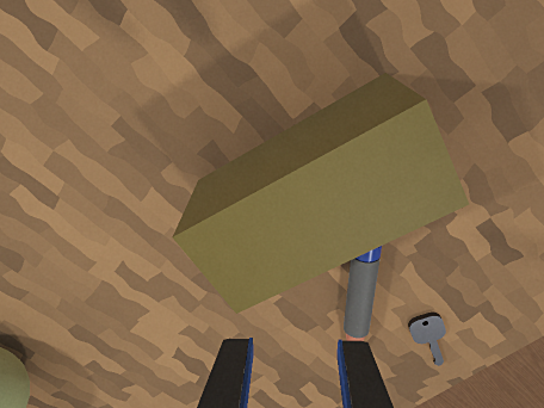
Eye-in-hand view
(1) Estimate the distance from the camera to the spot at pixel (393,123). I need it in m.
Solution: Around 0.138 meters.
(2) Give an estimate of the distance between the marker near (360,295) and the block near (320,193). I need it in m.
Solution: They're about 0.099 meters apart.
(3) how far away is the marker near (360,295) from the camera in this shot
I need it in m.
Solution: I'd estimate 0.226 meters.
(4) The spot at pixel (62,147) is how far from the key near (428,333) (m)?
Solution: About 0.242 meters apart.
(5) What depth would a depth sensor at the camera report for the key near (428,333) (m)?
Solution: Maybe 0.255 meters.
